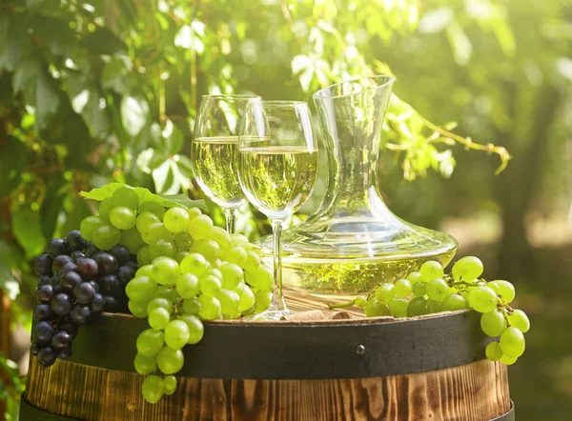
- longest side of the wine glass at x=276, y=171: 20.8 cm
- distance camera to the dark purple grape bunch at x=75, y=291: 104.9 cm
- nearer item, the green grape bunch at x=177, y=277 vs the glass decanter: the green grape bunch
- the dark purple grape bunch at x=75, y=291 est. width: 9.5 cm
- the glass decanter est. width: 21.8 cm
